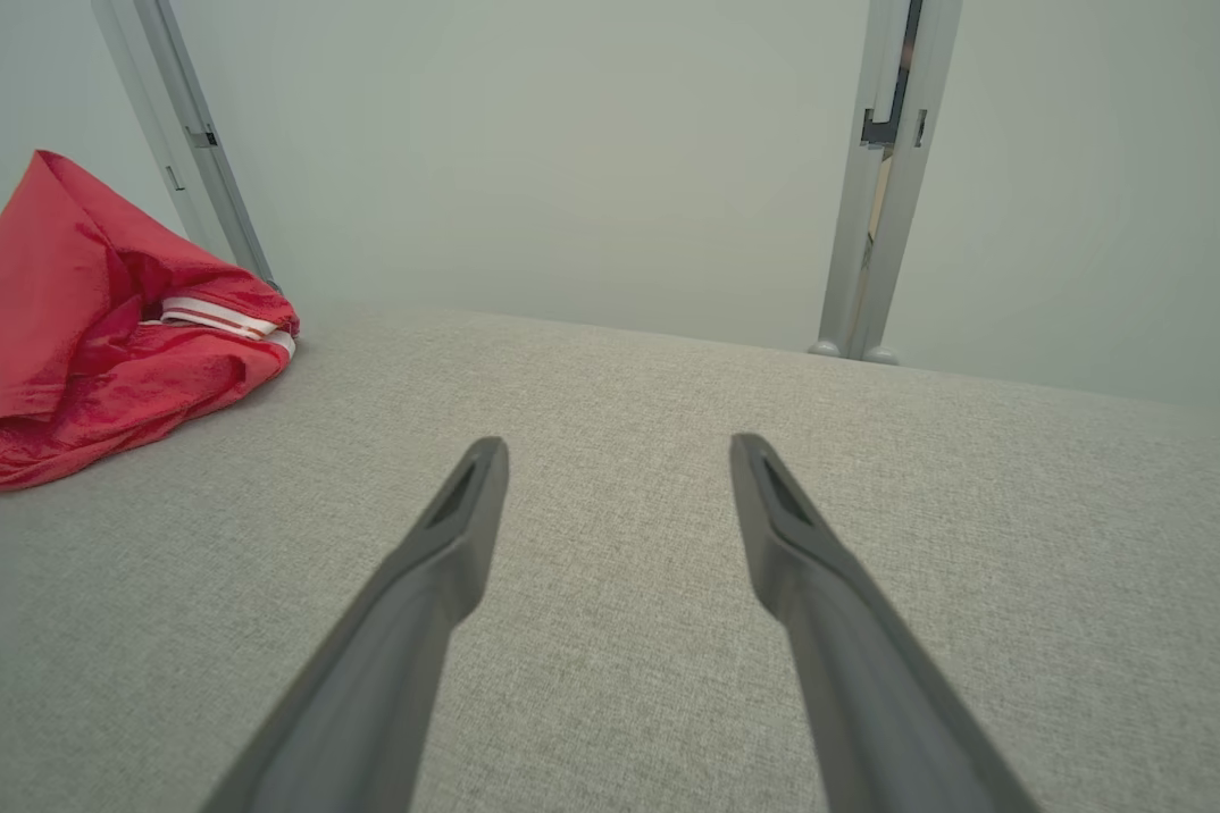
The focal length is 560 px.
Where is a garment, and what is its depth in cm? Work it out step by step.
Pixel: (90, 342)
Edges: (22, 489), (176, 234)
Size in the image = √((176 - 22)² + (489 - 234)²) = 298 px
Physical size ≈ 19.7 cm
Distance = focal length × physical size / size in the image = 560 × 19.7 / 298 = 37.0 cm
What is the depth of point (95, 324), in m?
0.369
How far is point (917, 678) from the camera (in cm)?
6.3
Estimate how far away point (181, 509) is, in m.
0.310
